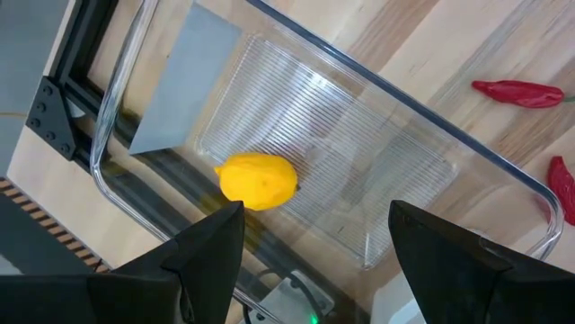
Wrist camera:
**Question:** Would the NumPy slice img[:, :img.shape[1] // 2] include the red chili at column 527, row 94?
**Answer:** no

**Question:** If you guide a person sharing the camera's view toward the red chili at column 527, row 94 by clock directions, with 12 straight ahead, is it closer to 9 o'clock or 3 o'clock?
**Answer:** 3 o'clock

